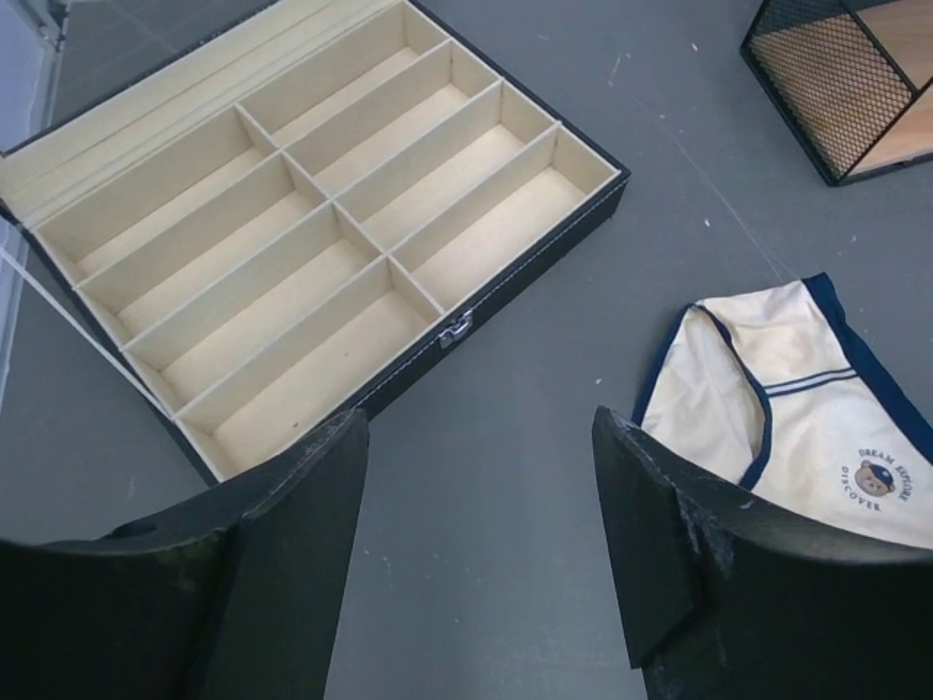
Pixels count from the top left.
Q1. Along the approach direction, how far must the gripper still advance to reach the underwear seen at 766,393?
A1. 14.6 cm or so.

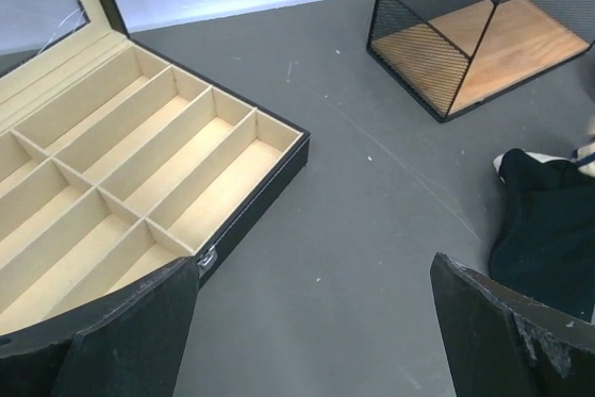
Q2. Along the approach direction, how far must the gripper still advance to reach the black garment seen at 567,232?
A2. 16.5 cm or so.

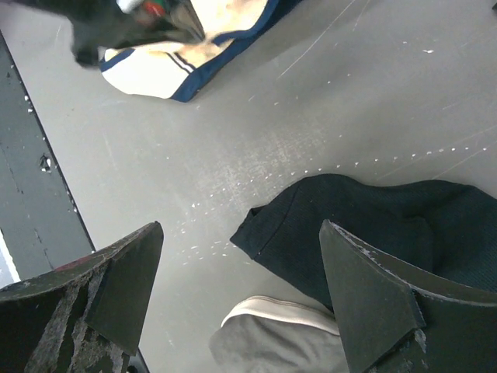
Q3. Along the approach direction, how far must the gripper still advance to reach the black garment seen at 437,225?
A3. 3.7 cm or so.

